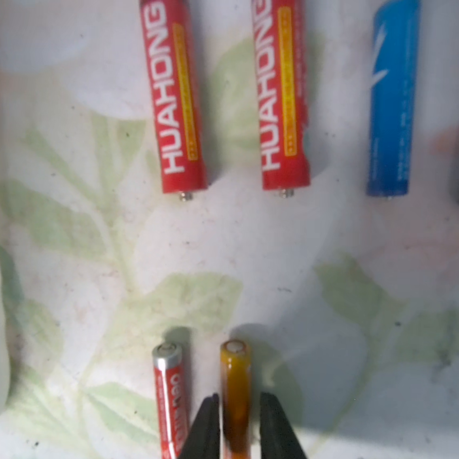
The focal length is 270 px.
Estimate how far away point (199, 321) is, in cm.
9.6
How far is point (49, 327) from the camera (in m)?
0.106
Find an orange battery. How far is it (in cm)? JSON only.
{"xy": [235, 351], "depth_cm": 8.9}
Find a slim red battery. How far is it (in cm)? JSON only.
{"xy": [168, 354], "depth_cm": 9.2}
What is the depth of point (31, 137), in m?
0.092
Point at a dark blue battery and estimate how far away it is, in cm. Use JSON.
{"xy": [397, 17], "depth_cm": 6.3}
